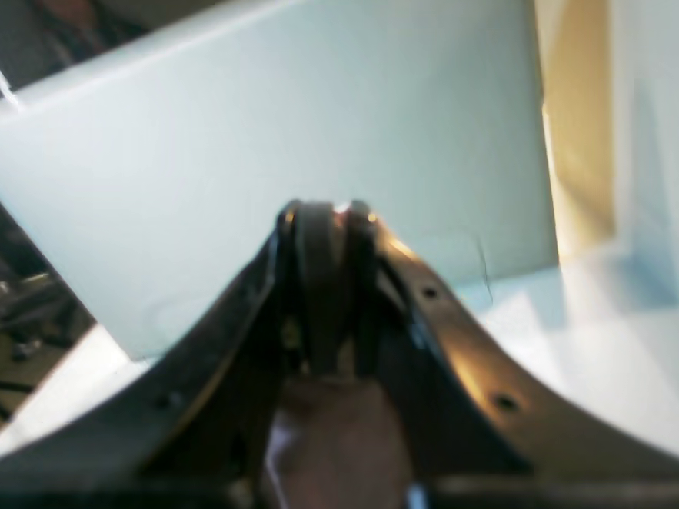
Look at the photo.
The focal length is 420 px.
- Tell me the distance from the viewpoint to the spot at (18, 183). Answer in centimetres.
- The spot at (18, 183) sits about 59.1 centimetres away.
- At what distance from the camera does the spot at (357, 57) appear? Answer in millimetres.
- Close to 475 millimetres.
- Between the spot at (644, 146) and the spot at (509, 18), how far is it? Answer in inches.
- The distance is about 7.8 inches.
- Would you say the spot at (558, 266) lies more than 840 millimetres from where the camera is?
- No.
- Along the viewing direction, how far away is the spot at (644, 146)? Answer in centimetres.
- Around 44.6 centimetres.
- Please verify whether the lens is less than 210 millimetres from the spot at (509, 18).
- No.
